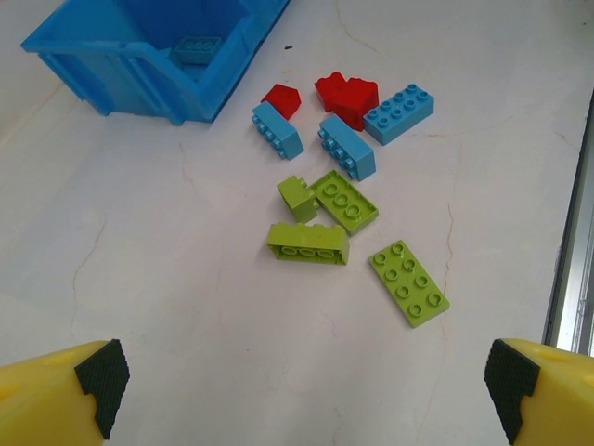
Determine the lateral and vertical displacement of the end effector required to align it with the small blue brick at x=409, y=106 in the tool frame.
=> 0.103 metres to the right, 0.021 metres up
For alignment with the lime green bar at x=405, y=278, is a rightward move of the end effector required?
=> Yep
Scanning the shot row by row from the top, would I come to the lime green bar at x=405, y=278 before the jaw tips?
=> Yep
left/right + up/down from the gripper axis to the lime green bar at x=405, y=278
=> 0.080 metres to the right, 0.089 metres down
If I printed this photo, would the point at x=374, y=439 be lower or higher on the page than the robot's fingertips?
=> Lower
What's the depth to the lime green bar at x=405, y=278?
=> 0.281 metres
